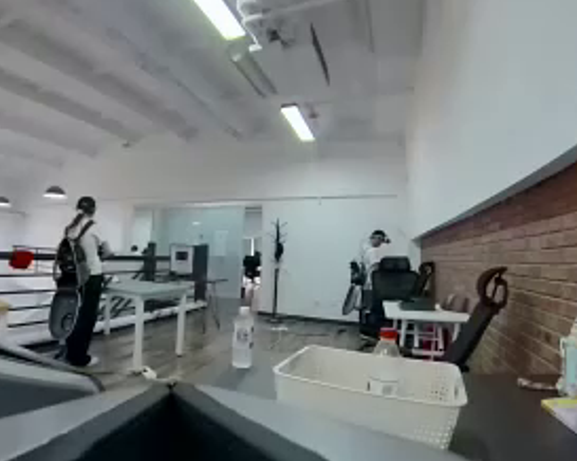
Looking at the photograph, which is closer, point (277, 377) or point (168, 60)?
point (277, 377)

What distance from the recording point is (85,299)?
7.658ft

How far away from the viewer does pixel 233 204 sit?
232.57 inches

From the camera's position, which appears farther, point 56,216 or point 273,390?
point 56,216

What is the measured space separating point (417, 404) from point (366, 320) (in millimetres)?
3085

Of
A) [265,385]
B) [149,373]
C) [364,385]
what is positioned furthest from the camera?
[149,373]

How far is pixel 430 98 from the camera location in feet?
9.578

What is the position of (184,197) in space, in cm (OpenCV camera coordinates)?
(-193.8, -63.7, 585.6)

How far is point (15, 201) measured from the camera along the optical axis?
15.104 ft

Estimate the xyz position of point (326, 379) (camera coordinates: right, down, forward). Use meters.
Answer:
(0.114, 0.384, 0.824)

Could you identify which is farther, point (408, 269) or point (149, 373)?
point (408, 269)

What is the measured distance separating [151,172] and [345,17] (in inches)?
184.71

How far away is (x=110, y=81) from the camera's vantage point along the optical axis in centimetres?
392.4

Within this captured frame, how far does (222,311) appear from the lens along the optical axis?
18.605 feet

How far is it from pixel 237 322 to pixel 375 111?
432.0 cm

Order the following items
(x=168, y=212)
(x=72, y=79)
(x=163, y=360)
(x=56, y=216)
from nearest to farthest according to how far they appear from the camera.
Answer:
1. (x=163, y=360)
2. (x=72, y=79)
3. (x=56, y=216)
4. (x=168, y=212)

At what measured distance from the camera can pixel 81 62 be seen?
3.336 meters

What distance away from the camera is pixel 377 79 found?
3.769 m

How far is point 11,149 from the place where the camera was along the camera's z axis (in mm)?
4421

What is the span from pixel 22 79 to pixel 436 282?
20.165 ft

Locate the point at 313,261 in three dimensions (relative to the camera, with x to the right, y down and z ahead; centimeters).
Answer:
(43.9, 51.7, 561.3)

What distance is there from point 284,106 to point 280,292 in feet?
10.477

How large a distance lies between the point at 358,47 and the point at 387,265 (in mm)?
2342
